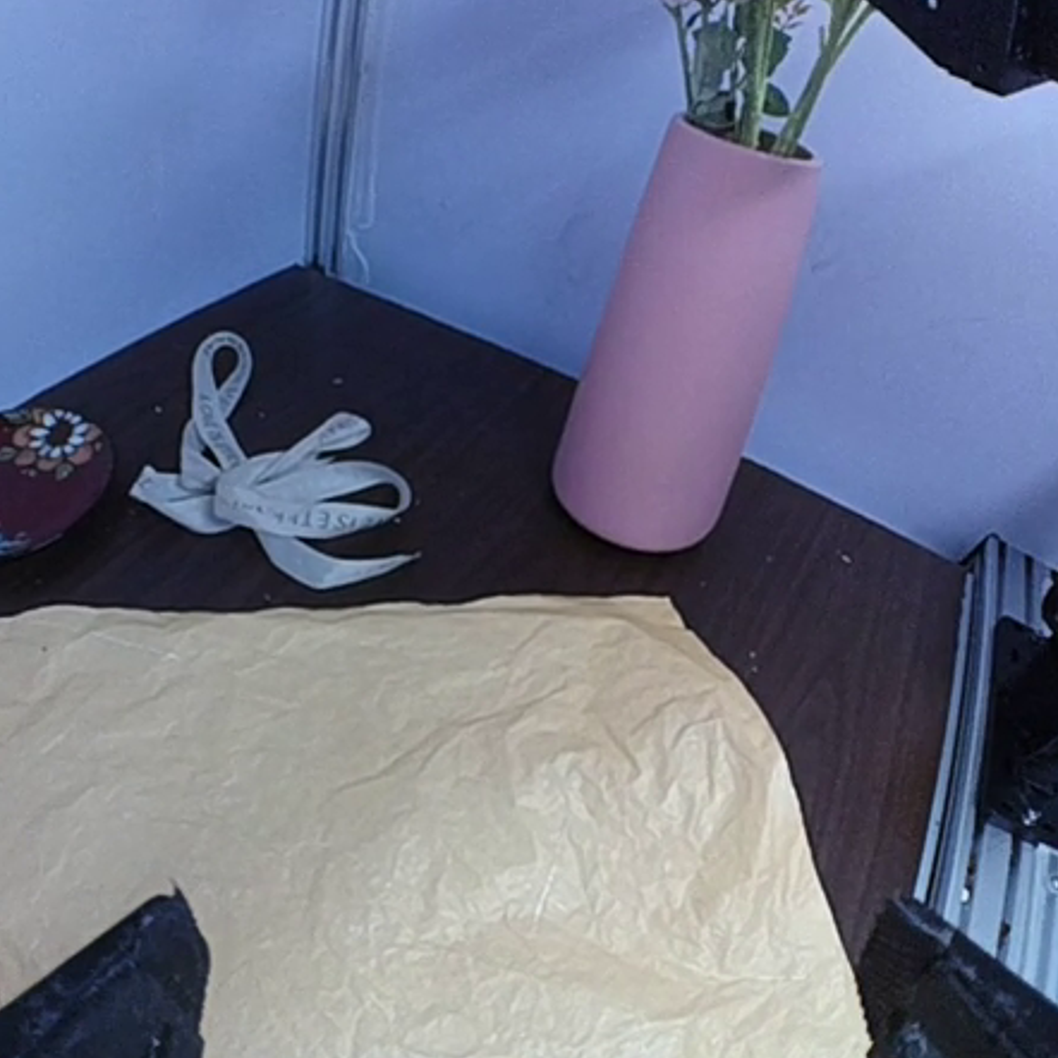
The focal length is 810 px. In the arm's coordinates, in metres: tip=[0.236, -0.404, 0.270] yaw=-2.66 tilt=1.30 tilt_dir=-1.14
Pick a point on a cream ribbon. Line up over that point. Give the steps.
Cream ribbon: pixel (278, 491)
Going straight down, the gripper lands: below the image
Error right in the image: about -0.126 m
Error up in the image: about 0.363 m
Image right, in the arm's axes = (cos(yaw), sin(yaw)) = (cos(-2.66), sin(-2.66)) = (-0.886, -0.463)
Image up, in the arm's axes = (-sin(yaw), cos(yaw)) = (0.463, -0.886)
Move = error right * image right + error up * image up = -0.126 * (-0.886, -0.463) + 0.363 * (0.463, -0.886) = (0.280, -0.263) m
Target = tip + move = (0.236, -0.404) + (0.280, -0.263) = (0.516, -0.667) m
Length of the move = sqrt(0.280^2 + (-0.263)^2) = 0.384 m
Lined up before the move (within 0.02 m)? 0.384 >= 0.02, so no
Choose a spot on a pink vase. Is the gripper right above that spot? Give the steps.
Pink vase: pixel (673, 348)
Going straight down, the gripper lands: below the image
Error right in the image: about 0.096 m
Error up in the image: about 0.371 m
Image right, in the arm's axes = (cos(yaw), sin(yaw)) = (cos(-2.66), sin(-2.66)) = (-0.886, -0.463)
Image up, in the arm's axes = (-sin(yaw), cos(yaw)) = (0.463, -0.886)
Move = error right * image right + error up * image up = 0.096 * (-0.886, -0.463) + 0.371 * (0.463, -0.886) = (0.087, -0.373) m
Target = tip + move = (0.236, -0.404) + (0.087, -0.373) = (0.323, -0.777) m
Length of the move = sqrt(0.087^2 + (-0.373)^2) = 0.383 m
Lined up (within 0.02 m)? 0.383 >= 0.02, so no
